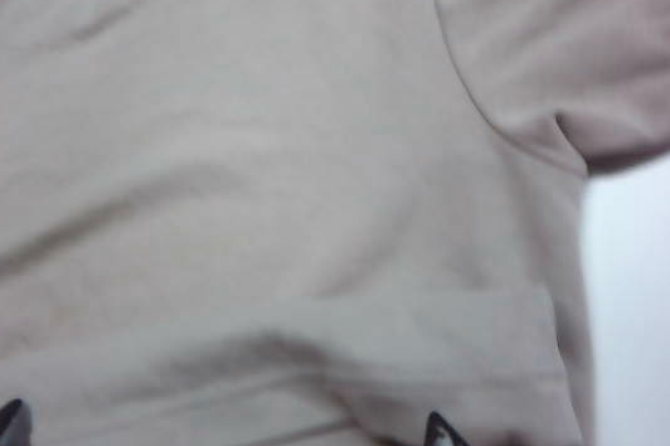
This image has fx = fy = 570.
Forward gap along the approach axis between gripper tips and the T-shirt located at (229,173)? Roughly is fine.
7 in
